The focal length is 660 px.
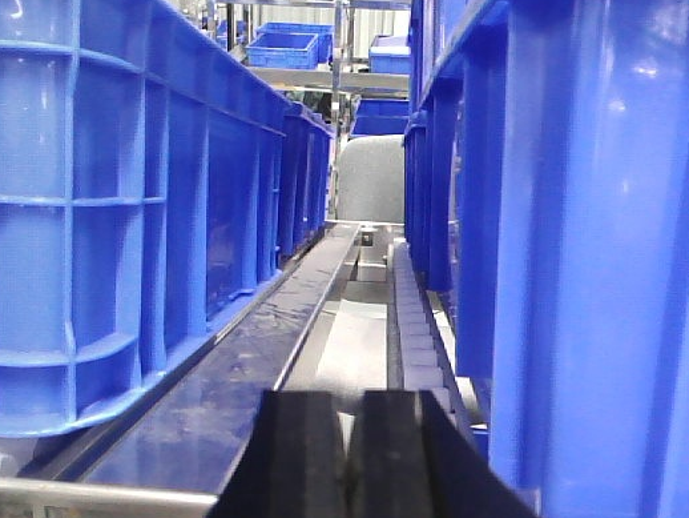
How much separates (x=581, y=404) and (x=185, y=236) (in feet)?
0.70

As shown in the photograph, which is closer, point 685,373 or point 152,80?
point 685,373

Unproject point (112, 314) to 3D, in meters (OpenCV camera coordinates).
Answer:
(-0.092, 0.022, 0.261)

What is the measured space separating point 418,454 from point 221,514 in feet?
0.10

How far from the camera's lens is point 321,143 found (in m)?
0.93

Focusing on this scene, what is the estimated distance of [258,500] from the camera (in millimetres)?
84

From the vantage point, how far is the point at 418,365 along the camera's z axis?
384mm

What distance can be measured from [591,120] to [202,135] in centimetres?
22.7

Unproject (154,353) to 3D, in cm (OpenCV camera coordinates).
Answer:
(-8.3, 4.1, 28.7)

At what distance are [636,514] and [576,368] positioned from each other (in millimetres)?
48

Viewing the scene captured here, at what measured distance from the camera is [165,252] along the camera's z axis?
0.29 meters

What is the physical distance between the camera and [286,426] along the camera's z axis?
0.10 m

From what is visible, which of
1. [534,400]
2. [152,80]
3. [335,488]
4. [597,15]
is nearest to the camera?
[335,488]

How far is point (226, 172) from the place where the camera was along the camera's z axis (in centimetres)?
41.3

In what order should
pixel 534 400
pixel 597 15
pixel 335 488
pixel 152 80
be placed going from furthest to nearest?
pixel 152 80 → pixel 534 400 → pixel 597 15 → pixel 335 488

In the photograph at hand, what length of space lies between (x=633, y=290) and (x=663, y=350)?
0.02 metres

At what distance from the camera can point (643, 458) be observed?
0.622ft

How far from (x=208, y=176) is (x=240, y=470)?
0.29 metres

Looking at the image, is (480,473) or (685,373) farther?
(685,373)

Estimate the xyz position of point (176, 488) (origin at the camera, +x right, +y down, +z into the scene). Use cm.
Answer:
(-5.6, 7.7, 22.1)

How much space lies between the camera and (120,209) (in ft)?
0.85

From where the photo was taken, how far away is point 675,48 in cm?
16.5

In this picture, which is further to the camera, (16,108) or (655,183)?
(16,108)
